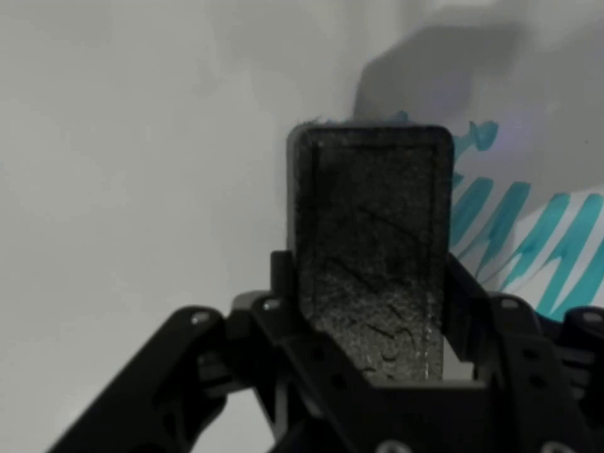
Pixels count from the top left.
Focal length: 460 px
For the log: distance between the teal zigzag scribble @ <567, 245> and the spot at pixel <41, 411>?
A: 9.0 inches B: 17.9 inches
A
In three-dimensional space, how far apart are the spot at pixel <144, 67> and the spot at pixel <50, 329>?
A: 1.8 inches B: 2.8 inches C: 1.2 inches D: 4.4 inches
D
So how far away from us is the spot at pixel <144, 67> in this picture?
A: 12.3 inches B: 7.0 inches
B
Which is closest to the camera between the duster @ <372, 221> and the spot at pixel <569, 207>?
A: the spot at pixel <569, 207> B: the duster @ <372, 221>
B
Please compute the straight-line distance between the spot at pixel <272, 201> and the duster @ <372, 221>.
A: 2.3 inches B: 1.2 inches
A
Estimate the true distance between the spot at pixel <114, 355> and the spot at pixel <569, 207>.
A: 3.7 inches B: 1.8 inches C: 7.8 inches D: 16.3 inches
C
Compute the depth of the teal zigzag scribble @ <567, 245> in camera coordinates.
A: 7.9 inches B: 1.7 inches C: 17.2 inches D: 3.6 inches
A
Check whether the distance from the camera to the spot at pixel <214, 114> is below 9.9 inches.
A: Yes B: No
A
